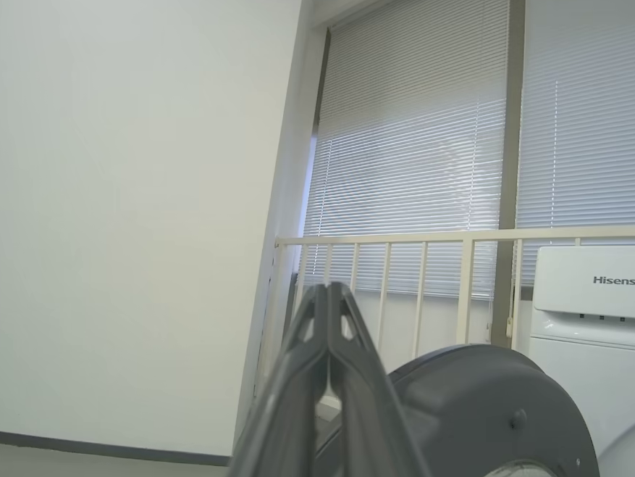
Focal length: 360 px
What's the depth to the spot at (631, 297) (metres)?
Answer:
0.372 m.
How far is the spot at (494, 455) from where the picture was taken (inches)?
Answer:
8.7 in.
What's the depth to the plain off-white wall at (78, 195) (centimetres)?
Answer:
117.9 cm.
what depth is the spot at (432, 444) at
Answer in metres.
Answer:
0.196 m.
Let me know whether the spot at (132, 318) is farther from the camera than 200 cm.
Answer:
No.
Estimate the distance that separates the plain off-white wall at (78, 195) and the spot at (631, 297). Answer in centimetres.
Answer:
141.3 cm.
